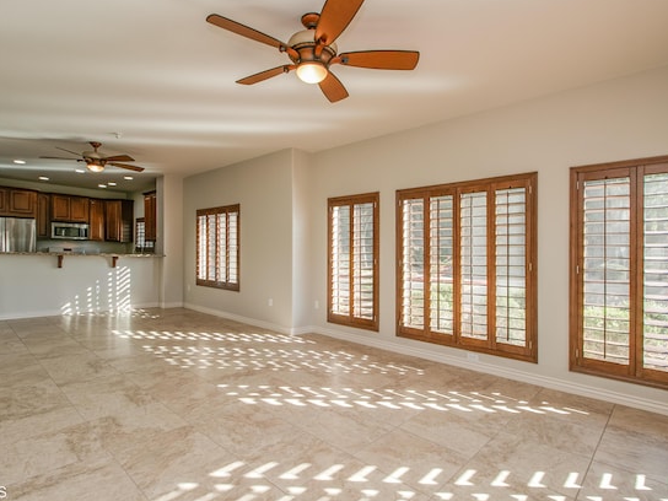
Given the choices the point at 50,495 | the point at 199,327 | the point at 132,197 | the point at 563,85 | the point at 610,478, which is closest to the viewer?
the point at 50,495

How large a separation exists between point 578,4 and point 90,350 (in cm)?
555

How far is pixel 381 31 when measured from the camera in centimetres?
269

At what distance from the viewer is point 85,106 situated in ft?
13.0

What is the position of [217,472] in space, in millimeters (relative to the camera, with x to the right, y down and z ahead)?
(-655, 1245, 2167)

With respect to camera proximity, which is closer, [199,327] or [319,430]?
[319,430]

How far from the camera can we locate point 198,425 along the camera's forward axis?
2.72 m

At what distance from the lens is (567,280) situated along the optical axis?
3.66 metres

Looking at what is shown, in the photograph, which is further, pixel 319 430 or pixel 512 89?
pixel 512 89

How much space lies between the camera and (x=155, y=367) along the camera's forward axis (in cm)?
398

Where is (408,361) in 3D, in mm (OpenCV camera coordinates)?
(823, 1248, 4459)

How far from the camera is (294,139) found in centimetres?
519

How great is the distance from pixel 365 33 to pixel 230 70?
118 centimetres

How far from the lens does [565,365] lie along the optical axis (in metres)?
3.67

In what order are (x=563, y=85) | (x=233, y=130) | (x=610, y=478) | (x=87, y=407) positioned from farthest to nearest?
(x=233, y=130)
(x=563, y=85)
(x=87, y=407)
(x=610, y=478)

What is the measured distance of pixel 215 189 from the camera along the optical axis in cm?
712

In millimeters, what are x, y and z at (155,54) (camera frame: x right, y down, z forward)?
(-1366, -1493, 2940)

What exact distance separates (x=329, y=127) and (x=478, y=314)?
106 inches

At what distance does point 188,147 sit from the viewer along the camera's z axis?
18.5 ft

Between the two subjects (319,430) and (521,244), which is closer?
(319,430)

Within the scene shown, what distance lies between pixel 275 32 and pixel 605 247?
316 centimetres

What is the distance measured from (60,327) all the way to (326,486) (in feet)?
18.2

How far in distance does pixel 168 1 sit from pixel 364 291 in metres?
3.80
